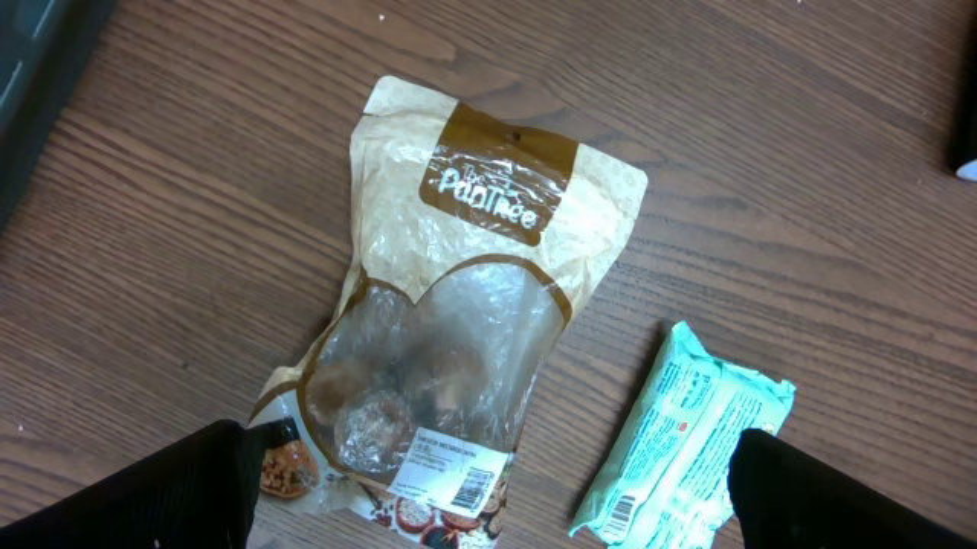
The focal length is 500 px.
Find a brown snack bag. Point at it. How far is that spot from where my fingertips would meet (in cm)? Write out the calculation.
Where the fingertips would meet: pixel (485, 450), depth ≈ 9.5 cm
Brown snack bag: pixel (496, 206), depth ≈ 25.2 cm
Forward = object depth − fingertip depth = 25.2 − 9.5 = 15.7 cm
Right of the fingertips ≈ 0.4 cm
Down from the fingertips ≈ -6.9 cm
Distance = √(forward² + right² + down²) = √(15.7² + 0.4² + (-6.9)²) = 17.2 cm
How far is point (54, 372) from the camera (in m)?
0.256
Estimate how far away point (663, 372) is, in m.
0.258
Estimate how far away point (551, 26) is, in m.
0.275
